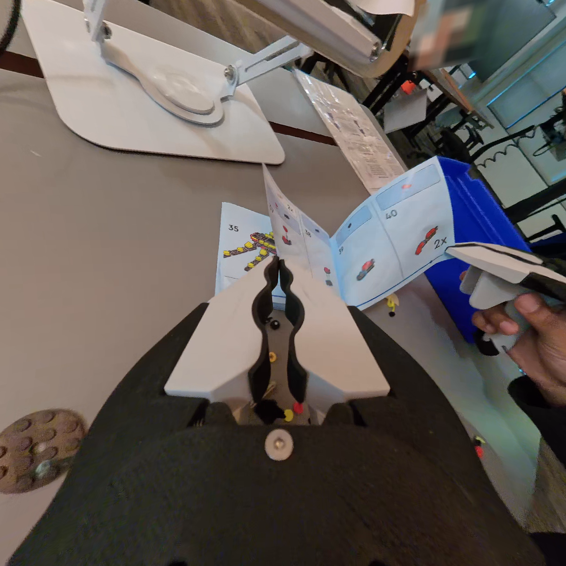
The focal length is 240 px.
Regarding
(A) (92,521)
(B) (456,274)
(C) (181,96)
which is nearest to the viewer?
(A) (92,521)

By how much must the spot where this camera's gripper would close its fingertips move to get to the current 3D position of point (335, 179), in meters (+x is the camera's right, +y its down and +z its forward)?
(0.083, -0.149, 0.222)

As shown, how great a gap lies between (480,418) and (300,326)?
0.375 metres

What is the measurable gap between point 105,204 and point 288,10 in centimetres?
17.5

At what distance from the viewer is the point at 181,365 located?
0.233ft

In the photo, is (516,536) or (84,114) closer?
(516,536)

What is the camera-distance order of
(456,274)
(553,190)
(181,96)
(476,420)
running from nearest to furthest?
1. (181,96)
2. (476,420)
3. (456,274)
4. (553,190)

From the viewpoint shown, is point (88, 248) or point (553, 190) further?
point (553, 190)

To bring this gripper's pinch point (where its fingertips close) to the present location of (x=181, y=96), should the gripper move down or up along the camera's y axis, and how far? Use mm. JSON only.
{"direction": "up", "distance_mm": 177}

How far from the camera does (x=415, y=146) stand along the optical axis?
3402mm

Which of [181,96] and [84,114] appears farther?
[181,96]

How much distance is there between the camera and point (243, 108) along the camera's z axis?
309 mm

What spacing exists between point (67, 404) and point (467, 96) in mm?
7463

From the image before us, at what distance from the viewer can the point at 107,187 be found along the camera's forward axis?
7.03 inches

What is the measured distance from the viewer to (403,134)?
3401mm

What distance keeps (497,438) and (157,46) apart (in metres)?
0.641

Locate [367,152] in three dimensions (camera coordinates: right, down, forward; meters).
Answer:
(0.175, -0.269, 0.490)

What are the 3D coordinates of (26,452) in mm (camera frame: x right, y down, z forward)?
(-116, 76, 107)

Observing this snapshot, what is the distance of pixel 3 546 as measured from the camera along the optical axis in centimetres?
9.7

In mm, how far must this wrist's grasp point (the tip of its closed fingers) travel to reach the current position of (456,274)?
340

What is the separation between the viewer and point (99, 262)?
156mm

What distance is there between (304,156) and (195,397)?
36.5 cm

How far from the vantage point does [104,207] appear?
0.563 feet

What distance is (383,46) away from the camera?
0.199 meters

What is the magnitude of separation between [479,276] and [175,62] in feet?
1.366

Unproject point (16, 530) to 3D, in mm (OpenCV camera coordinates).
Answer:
(-112, 104, 100)

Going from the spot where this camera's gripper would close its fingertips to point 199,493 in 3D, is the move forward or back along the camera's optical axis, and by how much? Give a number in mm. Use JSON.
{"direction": "back", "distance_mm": 109}
